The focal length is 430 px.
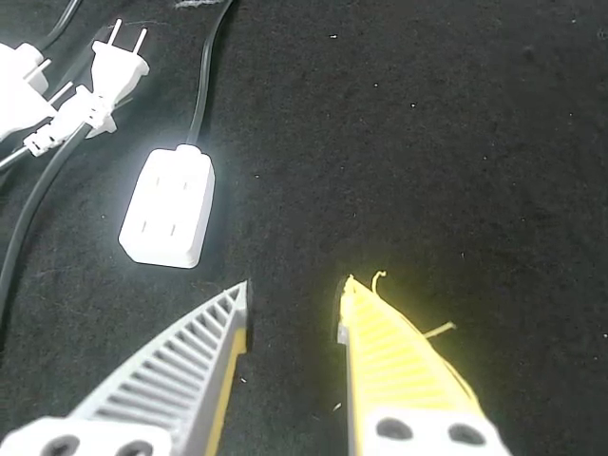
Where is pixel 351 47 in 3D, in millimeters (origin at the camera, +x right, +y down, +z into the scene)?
(33, -98, 243)

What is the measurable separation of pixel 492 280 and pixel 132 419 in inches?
6.39

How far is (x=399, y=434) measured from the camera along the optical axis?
0.238 ft

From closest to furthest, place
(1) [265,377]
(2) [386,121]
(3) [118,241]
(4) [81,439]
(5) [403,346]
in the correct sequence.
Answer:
(4) [81,439], (5) [403,346], (1) [265,377], (3) [118,241], (2) [386,121]

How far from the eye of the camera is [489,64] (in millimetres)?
241

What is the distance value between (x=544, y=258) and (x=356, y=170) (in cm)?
9.3

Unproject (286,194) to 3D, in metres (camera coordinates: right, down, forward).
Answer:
(-0.003, -0.013, 0.204)

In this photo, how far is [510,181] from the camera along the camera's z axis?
0.211 meters

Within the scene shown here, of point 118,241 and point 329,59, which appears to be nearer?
point 118,241

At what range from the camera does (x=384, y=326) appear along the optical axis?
0.344ft

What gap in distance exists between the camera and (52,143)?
198 millimetres

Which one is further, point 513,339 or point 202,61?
point 202,61

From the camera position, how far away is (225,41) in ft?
0.793

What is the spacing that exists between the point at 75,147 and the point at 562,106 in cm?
24.5

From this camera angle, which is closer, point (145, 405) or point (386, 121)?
point (145, 405)

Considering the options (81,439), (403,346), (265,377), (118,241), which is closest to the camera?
(81,439)

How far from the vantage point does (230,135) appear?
0.710 ft

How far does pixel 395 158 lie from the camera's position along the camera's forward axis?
0.703ft

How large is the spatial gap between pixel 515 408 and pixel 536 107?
0.152 metres

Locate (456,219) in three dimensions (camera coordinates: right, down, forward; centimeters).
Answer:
(7.6, -0.1, 20.2)

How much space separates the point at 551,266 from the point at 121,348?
18.8 cm

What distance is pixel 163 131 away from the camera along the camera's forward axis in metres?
0.215

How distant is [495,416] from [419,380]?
0.108m
